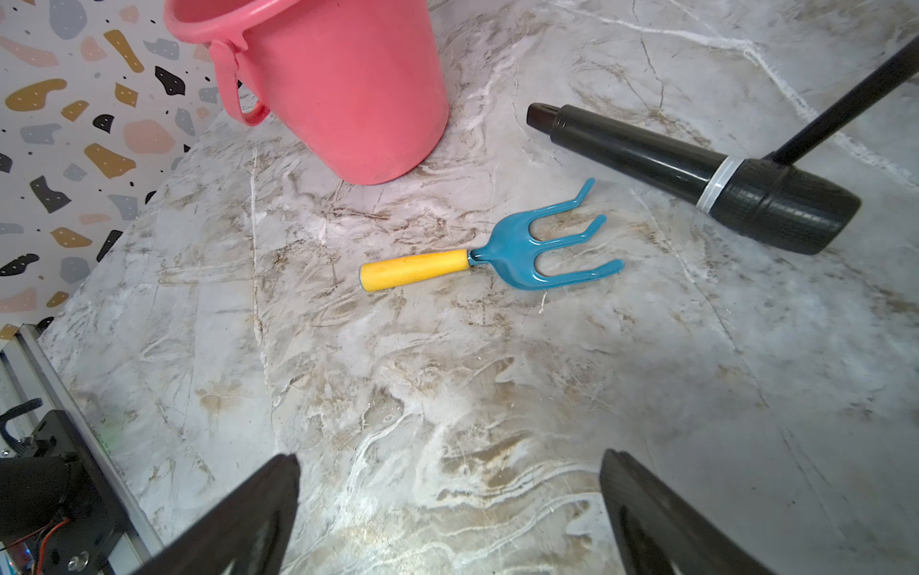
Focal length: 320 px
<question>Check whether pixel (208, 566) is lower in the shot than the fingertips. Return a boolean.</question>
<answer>True.</answer>
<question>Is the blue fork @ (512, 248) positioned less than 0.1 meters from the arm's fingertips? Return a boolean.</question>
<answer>false</answer>
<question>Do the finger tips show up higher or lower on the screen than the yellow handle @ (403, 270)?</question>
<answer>In the 2D image, the finger tips appear lower than the yellow handle @ (403, 270).</answer>
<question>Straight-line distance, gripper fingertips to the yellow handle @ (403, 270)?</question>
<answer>Distance is 206 millimeters.</answer>
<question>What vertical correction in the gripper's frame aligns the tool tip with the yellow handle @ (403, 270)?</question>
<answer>It's 29 millimeters down in the gripper's frame.</answer>
